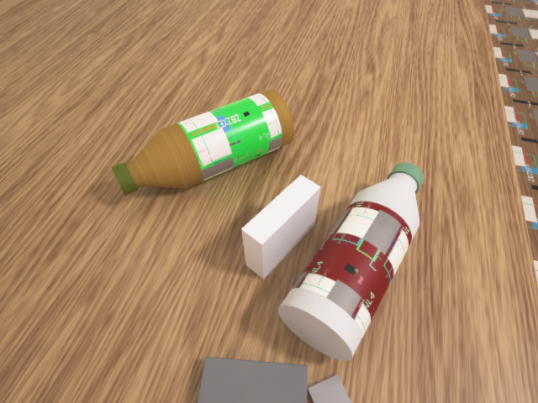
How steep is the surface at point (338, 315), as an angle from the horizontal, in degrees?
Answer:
20°
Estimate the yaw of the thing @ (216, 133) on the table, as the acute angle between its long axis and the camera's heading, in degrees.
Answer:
59°
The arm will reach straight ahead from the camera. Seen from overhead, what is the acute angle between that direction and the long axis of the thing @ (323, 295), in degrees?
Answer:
35°
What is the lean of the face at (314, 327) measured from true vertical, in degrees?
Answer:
0°
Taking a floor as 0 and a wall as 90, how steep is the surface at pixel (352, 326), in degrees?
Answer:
45°
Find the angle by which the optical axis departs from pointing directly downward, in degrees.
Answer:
38°
